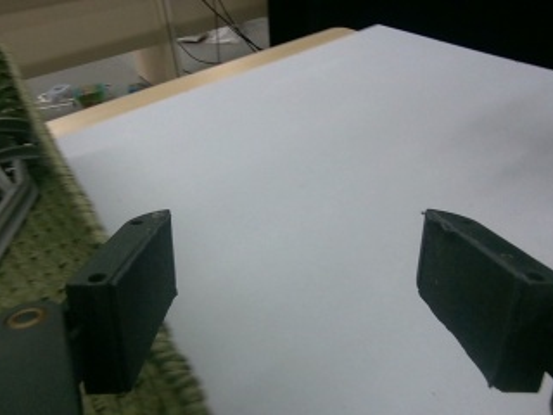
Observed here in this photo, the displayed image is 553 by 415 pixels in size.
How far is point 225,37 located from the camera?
2.34 meters

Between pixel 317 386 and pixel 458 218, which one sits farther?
pixel 317 386

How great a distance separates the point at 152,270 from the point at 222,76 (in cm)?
55.3

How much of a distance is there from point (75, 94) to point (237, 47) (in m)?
0.99

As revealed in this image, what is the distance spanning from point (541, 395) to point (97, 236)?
0.24 metres

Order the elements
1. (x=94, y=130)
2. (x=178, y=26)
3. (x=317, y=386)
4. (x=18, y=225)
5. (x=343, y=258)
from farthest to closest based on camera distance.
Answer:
(x=178, y=26), (x=94, y=130), (x=18, y=225), (x=343, y=258), (x=317, y=386)

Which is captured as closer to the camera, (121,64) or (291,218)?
(291,218)

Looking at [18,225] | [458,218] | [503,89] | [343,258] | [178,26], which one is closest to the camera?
[458,218]

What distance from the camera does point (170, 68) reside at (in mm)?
1767

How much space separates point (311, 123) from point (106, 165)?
0.23 metres

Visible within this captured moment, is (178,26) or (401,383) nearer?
(401,383)

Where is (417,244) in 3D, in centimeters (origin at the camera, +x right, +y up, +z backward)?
(10.9, -2.9, -29.3)

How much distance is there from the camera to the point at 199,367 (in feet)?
0.73

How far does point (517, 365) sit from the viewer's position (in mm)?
73

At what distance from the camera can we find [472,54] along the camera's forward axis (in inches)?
22.54

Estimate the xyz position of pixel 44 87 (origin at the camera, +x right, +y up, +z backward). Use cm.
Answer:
(-131.4, 67.9, -207.4)

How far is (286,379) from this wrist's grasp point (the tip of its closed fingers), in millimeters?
138

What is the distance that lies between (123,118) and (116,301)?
1.450 feet

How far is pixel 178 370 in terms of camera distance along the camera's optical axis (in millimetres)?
100

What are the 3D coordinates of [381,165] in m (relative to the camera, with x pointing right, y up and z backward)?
(0.102, 0.042, -0.370)

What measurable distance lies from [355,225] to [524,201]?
0.499ft

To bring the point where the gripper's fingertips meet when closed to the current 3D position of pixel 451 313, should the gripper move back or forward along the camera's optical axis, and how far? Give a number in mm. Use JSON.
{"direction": "back", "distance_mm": 24}

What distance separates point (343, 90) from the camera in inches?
19.50

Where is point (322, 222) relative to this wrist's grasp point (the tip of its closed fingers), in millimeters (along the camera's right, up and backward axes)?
(31, -5, -200)

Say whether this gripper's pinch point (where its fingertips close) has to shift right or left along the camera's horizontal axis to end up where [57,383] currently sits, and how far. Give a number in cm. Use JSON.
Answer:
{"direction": "left", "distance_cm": 3.7}

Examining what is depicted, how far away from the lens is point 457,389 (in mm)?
212

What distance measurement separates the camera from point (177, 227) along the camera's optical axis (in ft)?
1.03
